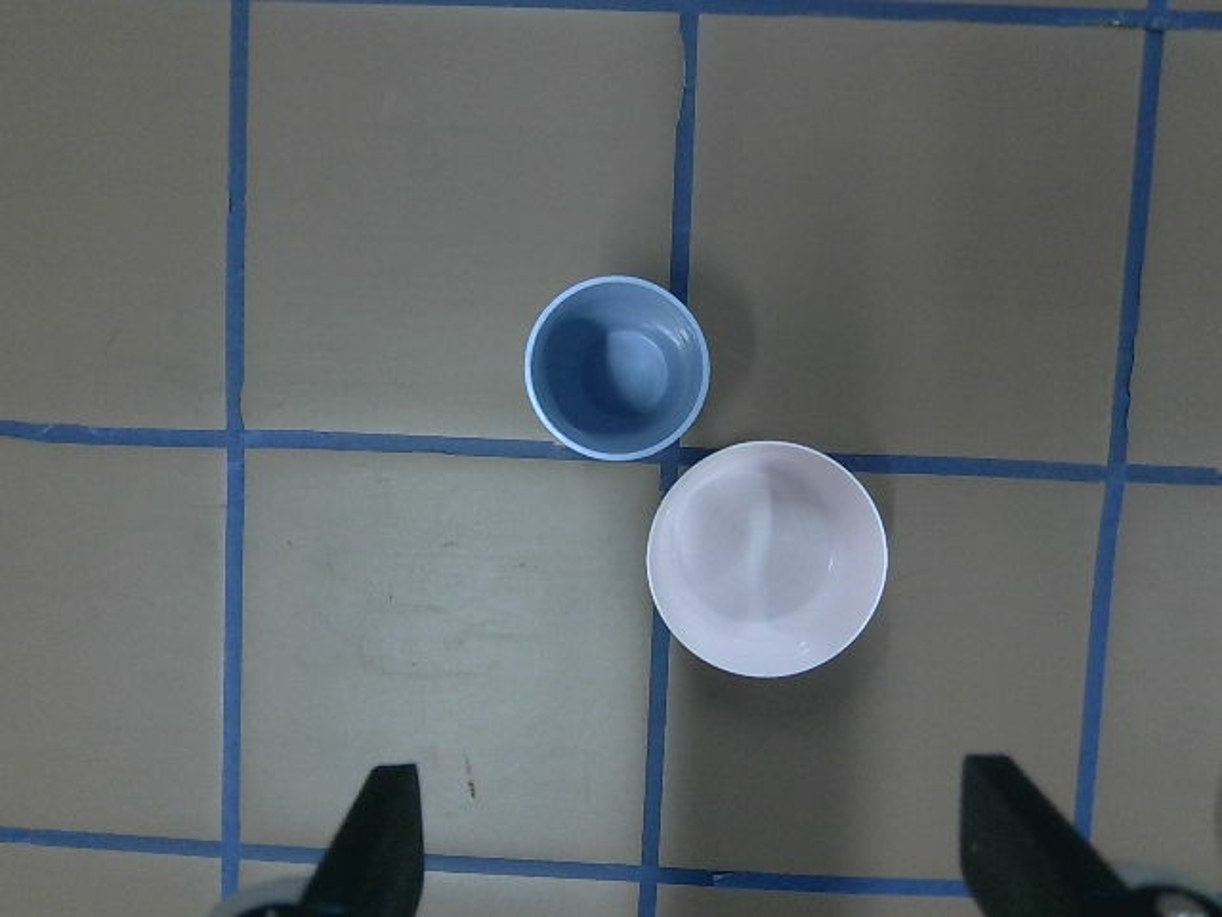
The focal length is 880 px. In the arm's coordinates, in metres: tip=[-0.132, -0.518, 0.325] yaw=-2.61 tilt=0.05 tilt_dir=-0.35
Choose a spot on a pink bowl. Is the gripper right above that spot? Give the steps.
Pink bowl: at (766, 558)
Where the gripper would land: (658, 529)
Offset right in the picture ~ 0.059 m
Offset up in the picture ~ -0.018 m
Picture right, in the arm's axes = (cos(yaw), sin(yaw)) = (cos(-2.61), sin(-2.61)) = (-0.862, -0.507)
Picture up, in the arm's axes = (-sin(yaw), cos(yaw)) = (0.507, -0.862)
Move = offset right * picture right + offset up * picture up = 0.059 * (-0.862, -0.507) + (-0.018) * (0.507, -0.862) = (-0.060, -0.014) m
Target = tip + move = (-0.132, -0.518) + (-0.060, -0.014) = (-0.192, -0.532) m
Distance to move = sqrt((-0.060)**2 + (-0.014)**2) = 0.062 m
Lined up (within 0.02 m)? 0.062 >= 0.02, so no
